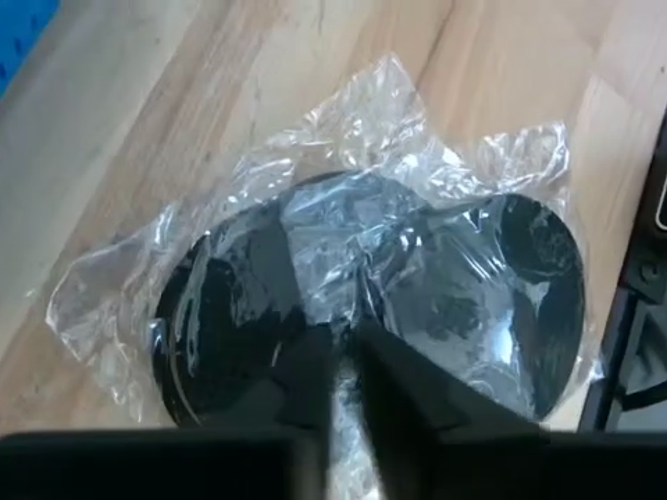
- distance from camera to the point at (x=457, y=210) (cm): 14.0
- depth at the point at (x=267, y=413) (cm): 6.2
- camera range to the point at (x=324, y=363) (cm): 8.2
